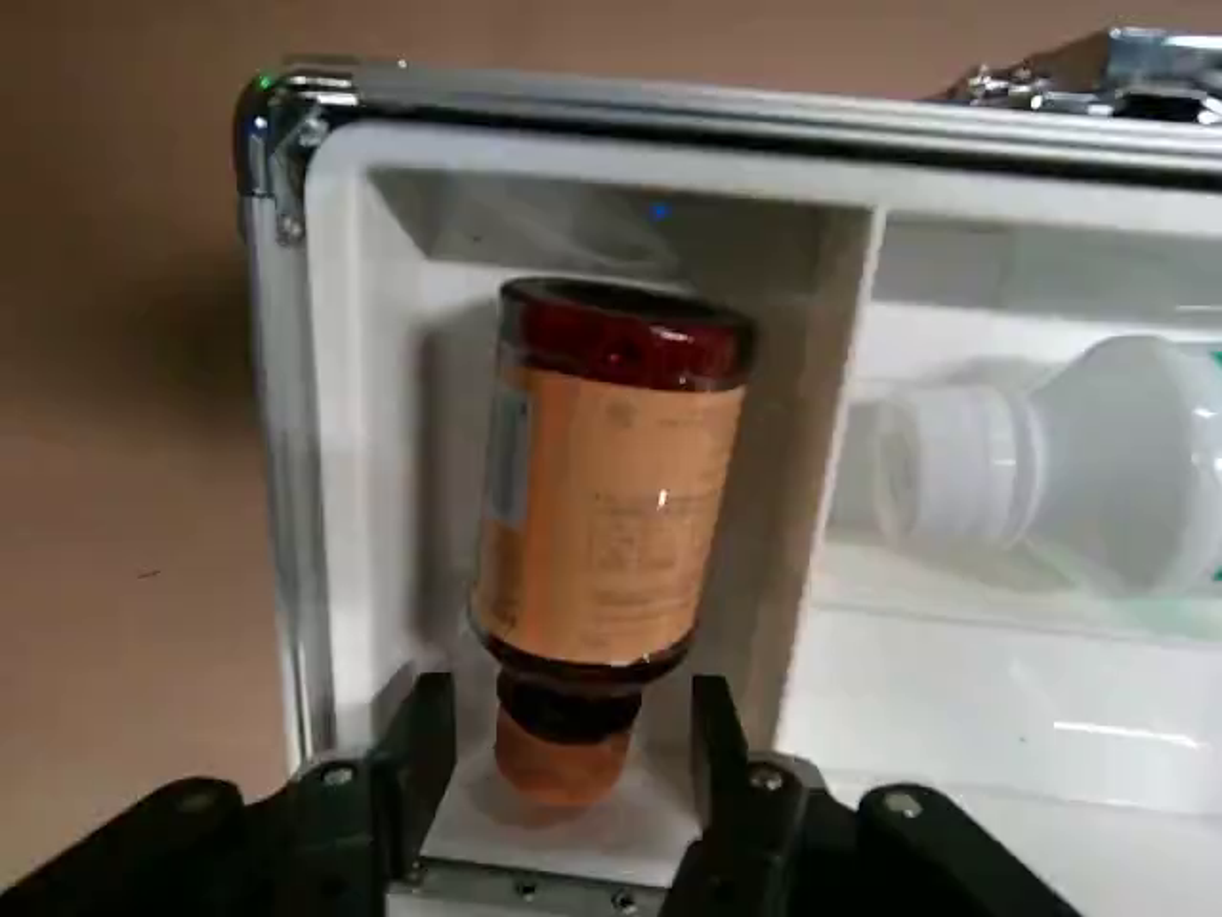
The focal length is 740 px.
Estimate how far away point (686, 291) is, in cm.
14.4
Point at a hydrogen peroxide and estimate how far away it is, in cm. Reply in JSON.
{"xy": [1070, 480], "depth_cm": 11.5}
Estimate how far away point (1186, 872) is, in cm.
16.1
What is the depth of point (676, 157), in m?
0.103
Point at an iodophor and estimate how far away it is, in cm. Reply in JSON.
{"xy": [602, 518], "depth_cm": 11.8}
